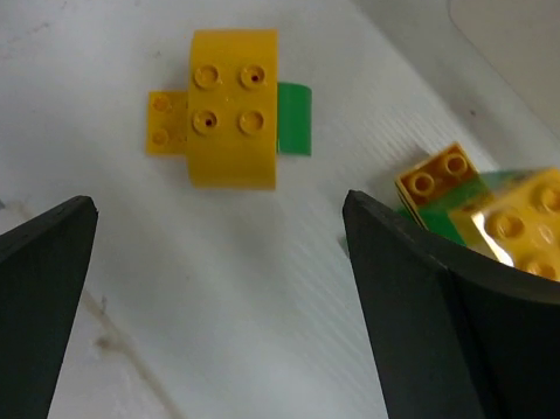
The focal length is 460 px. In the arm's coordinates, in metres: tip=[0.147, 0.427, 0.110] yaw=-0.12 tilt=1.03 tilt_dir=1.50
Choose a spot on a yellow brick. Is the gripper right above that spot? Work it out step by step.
Yellow brick: at (230, 147)
Going straight down, the gripper lands at: (240, 208)
Gap right in the image ~ 0.003 m
Gap up in the image ~ 0.019 m
Image right, in the arm's axes = (cos(yaw), sin(yaw)) = (cos(-0.12), sin(-0.12)) = (0.993, -0.120)
Image up, in the arm's axes = (-sin(yaw), cos(yaw)) = (0.120, 0.993)
Move = gap right * image right + gap up * image up = 0.003 * (0.993, -0.120) + 0.019 * (0.120, 0.993) = (0.005, 0.019) m
Target = tip + move = (0.147, 0.427) + (0.005, 0.019) = (0.152, 0.446) m
Distance to move = sqrt(0.005**2 + 0.019**2) = 0.01965 m
Lined up (within 0.02 m)? 0.01965 < 0.02, so yes
